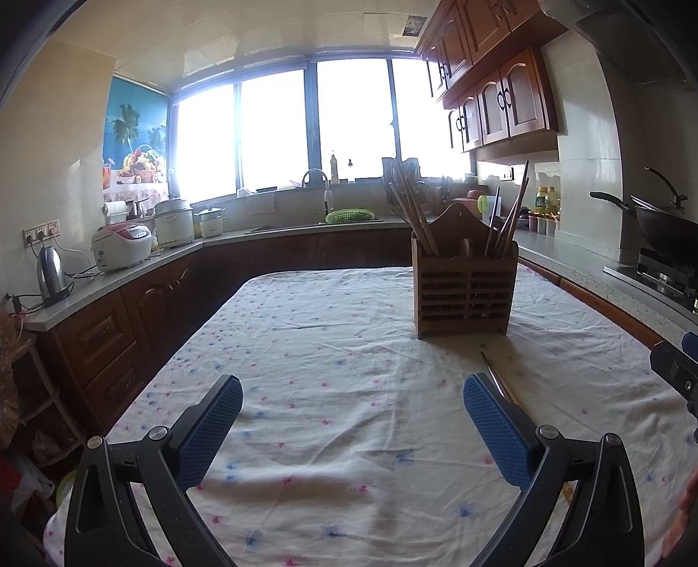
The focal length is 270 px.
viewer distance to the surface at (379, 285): 59.3 centimetres
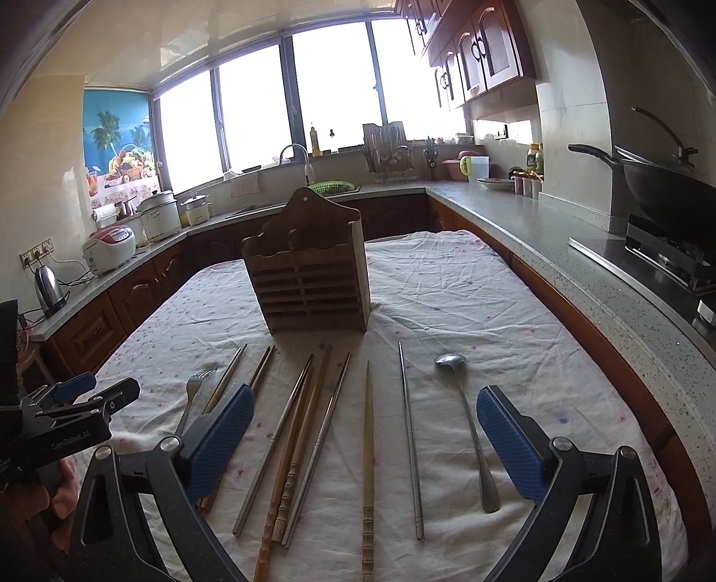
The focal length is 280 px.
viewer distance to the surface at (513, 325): 32.0 centimetres
